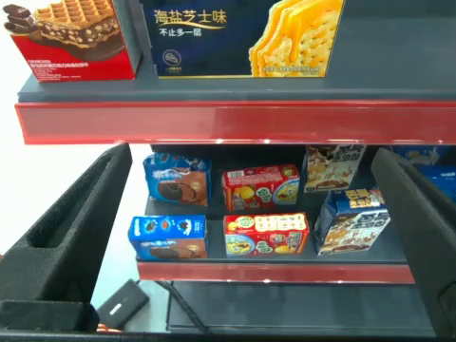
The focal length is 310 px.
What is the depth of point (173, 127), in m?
0.292
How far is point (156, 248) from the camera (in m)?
0.596
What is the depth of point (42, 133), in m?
0.305
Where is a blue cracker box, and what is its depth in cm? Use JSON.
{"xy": [166, 237], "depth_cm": 57.4}
